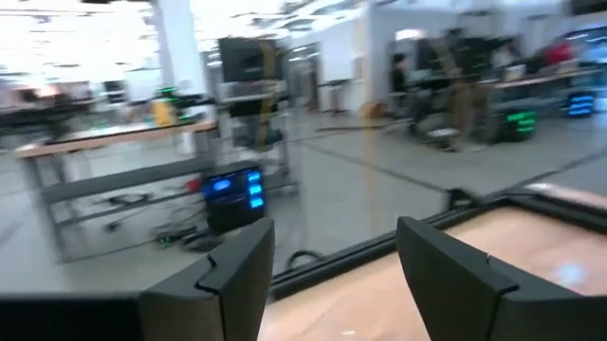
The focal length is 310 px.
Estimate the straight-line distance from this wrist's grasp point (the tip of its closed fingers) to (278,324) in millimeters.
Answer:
302

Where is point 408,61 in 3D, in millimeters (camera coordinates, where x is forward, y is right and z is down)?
(4414, 1475, -1624)

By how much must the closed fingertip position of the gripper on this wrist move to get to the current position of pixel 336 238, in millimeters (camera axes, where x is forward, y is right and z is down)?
(2096, 206, 445)

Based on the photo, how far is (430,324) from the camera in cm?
8.4

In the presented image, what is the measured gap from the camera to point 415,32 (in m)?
4.974

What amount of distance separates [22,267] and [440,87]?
484.8 centimetres

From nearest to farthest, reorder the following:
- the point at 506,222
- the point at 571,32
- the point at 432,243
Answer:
the point at 432,243, the point at 506,222, the point at 571,32

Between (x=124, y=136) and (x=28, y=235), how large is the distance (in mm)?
1475

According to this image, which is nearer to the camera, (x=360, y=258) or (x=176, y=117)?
(x=360, y=258)

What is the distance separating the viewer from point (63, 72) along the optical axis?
3.811 m

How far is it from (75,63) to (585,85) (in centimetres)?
710.4

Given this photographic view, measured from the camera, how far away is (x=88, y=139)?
200.4 cm

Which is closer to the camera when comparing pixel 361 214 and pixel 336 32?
pixel 361 214

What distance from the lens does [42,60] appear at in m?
3.698

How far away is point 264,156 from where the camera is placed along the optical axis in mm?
3634

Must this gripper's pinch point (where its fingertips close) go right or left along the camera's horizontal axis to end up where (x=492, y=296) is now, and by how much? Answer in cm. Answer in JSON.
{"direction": "right", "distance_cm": 2.6}

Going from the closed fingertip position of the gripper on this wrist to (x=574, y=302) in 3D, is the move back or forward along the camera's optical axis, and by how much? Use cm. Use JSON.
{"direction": "back", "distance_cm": 6.6}

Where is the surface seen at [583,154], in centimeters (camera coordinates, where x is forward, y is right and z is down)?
(353.3, 322.8, -21.7)

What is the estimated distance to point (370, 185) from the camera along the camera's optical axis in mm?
3168

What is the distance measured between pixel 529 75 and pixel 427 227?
5.584 m

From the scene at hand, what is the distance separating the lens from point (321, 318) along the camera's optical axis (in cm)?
36.6

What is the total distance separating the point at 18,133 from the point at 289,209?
6.722 ft

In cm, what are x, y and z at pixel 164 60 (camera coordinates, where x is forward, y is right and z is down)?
(416.1, -192.9, -154.8)

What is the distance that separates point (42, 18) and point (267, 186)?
3416 mm

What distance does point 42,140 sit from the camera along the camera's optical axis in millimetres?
2098

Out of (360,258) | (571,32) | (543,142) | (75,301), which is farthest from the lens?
(571,32)

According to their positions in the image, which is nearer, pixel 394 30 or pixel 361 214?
pixel 361 214
